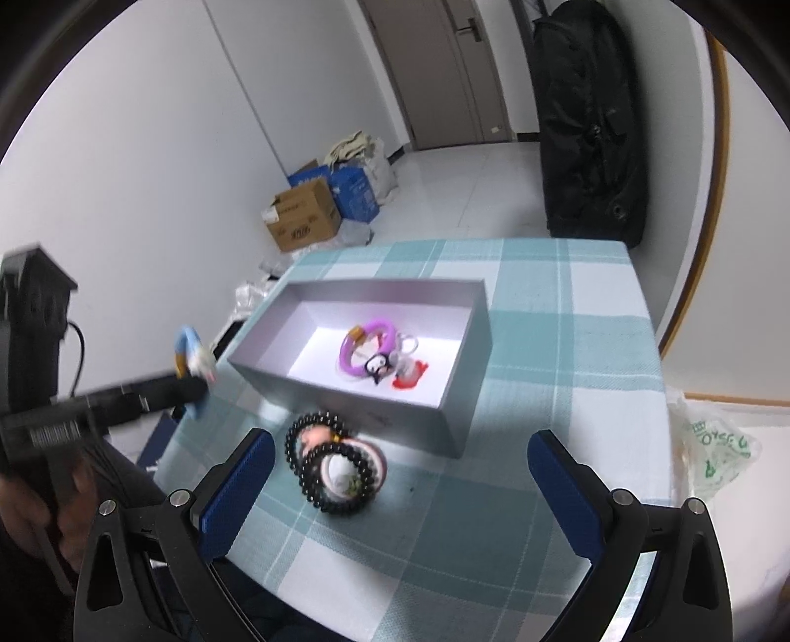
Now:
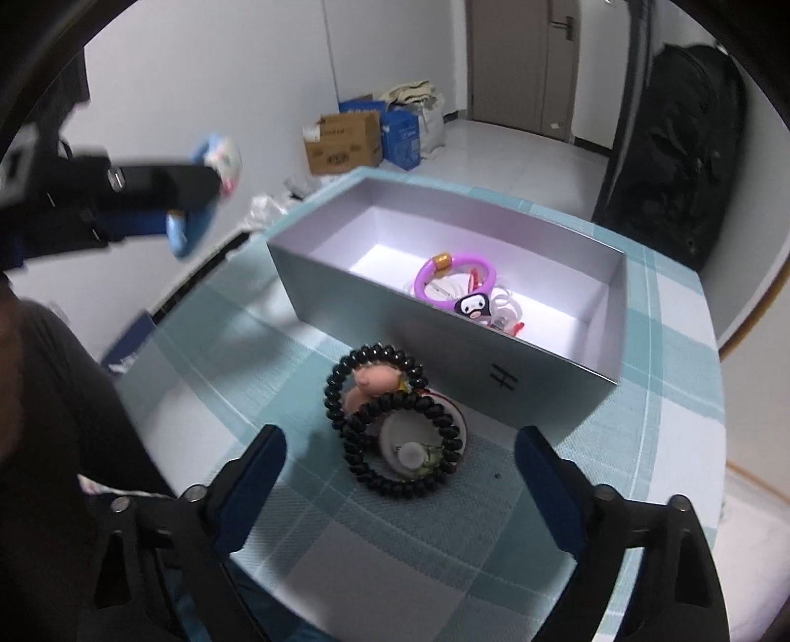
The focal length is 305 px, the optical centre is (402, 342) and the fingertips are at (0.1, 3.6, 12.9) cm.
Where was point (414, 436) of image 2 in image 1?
[342, 471]
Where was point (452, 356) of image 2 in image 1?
[354, 412]
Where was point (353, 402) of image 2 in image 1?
[302, 456]
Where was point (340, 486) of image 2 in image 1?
[308, 514]
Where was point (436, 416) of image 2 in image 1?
[351, 455]
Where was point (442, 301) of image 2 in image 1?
[359, 366]
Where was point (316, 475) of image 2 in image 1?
[292, 509]
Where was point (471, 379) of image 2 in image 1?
[370, 424]
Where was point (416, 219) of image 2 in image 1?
[334, 304]
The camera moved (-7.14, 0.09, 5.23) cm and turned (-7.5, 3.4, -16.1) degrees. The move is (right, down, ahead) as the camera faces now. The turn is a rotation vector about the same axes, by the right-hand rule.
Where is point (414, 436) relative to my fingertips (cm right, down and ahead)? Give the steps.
In image 1: (342, 471)
Lens distortion: too large to triangulate
Depth ≈ 13.1 cm
Right of the camera ≈ 0.5 cm
Down from the camera ≈ 4.2 cm
Offset = (right, down, depth) - fingertips = (0.5, 4.2, 13.1) - (0.1, 3.6, 12.9) = (0.4, 0.6, 0.2) cm
Would closing now pinch that exact spot? yes
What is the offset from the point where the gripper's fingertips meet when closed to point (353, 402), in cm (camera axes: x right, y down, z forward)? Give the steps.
In image 1: (302, 456)
Lens distortion: too large to triangulate
Depth ≈ 14.6 cm
Right of the camera = (x - centre x) · depth / focal length = (353 - 402) · 14.6 / 305 = -2.3 cm
Down from the camera = (y - centre y) · depth / focal length = (402 - 342) · 14.6 / 305 = 2.9 cm
Offset = (right, down, depth) - fingertips = (-2.3, 2.9, 14.6) - (0.1, 3.6, 12.9) = (-2.4, -0.7, 1.7) cm
Would closing now pinch that exact spot? no
